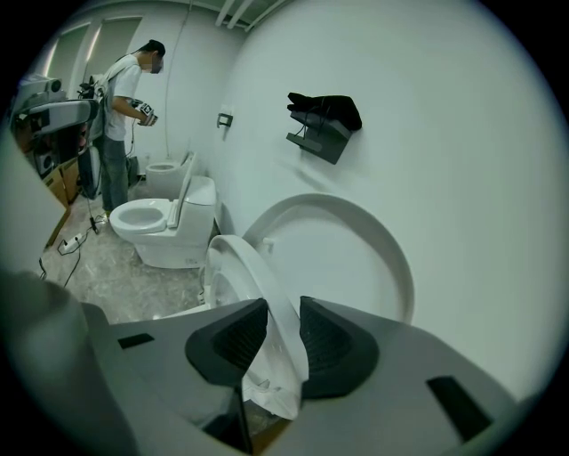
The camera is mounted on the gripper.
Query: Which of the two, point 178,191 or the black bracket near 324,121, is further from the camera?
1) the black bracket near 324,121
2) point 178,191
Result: 2
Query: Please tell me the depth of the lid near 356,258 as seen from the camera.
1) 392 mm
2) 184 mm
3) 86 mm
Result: 2
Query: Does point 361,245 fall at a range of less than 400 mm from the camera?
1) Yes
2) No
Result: 1
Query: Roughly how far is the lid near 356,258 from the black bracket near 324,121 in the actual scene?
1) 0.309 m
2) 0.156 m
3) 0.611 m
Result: 1
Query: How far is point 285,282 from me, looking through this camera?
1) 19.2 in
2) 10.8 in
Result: 2
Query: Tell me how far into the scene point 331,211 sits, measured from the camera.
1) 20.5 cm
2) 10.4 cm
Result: 1
